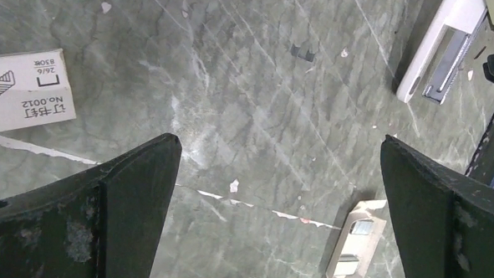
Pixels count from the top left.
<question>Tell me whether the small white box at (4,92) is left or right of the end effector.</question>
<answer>Left</answer>
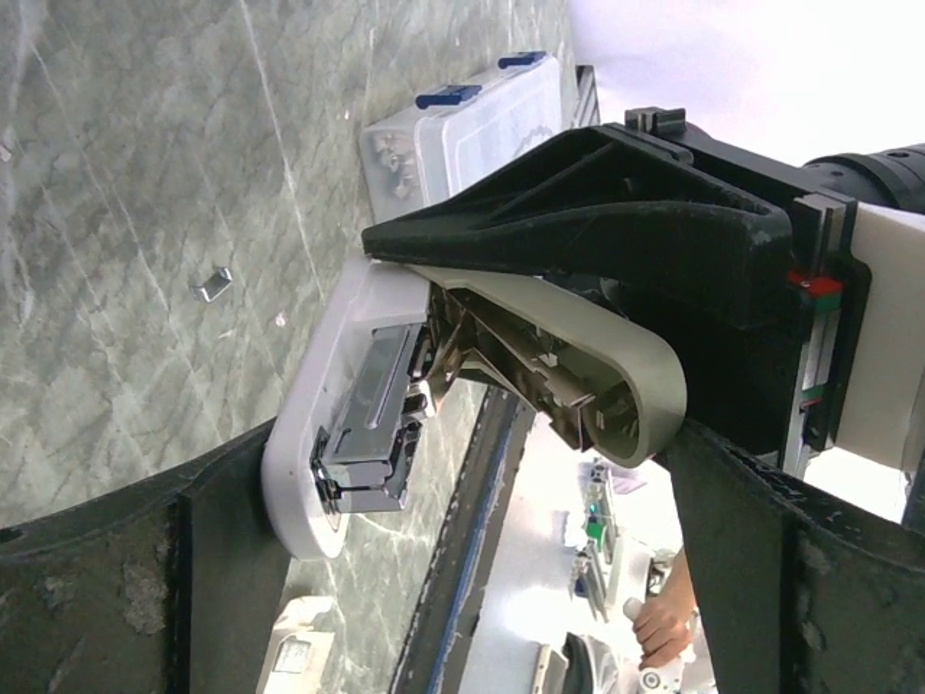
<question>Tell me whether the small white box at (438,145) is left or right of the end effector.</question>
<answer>Left</answer>
